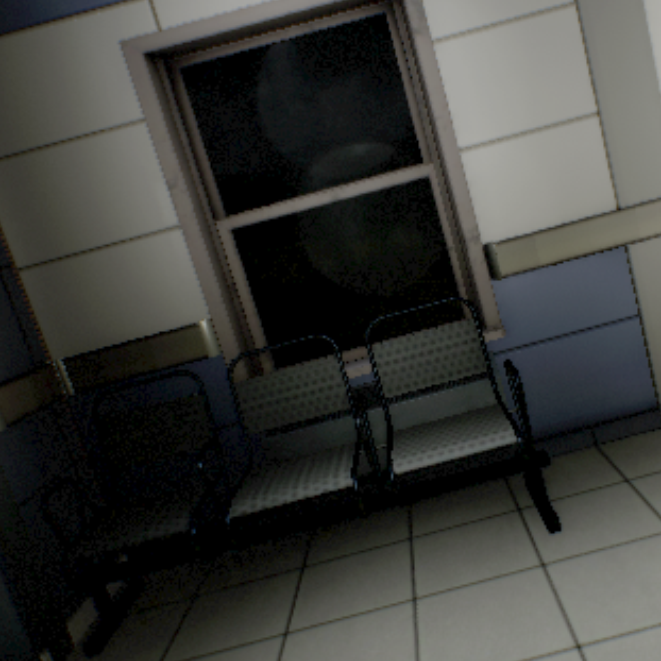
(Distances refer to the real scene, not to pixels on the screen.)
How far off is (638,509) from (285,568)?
157cm

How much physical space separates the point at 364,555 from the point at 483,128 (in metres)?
2.04

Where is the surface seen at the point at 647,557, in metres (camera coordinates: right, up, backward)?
(1.13, -0.81, -2.26)

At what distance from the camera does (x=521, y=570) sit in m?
2.45

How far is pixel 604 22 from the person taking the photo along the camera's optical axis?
3013 millimetres

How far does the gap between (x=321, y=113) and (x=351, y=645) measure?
2406mm

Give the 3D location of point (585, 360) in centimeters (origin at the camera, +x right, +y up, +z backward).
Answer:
(130, -16, -329)

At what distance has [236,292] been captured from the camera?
11.5 ft

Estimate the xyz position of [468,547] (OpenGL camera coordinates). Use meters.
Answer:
(0.59, -0.91, -2.75)

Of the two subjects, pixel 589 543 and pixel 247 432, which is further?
pixel 247 432

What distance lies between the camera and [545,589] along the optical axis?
2.28 metres

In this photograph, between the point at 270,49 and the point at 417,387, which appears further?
the point at 270,49

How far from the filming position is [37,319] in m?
3.53

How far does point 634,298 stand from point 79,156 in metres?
2.74

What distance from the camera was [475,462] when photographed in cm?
341

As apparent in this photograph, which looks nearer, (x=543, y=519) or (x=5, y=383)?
(x=543, y=519)

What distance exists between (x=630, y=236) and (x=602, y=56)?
2.76 feet

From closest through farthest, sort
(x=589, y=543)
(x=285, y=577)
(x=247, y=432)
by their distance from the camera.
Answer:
(x=589, y=543)
(x=285, y=577)
(x=247, y=432)

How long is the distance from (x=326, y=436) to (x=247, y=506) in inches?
27.9

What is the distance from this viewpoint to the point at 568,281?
10.6 feet

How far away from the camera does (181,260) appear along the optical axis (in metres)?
3.41

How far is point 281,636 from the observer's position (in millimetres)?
2565

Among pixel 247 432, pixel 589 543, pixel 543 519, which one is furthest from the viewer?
pixel 247 432
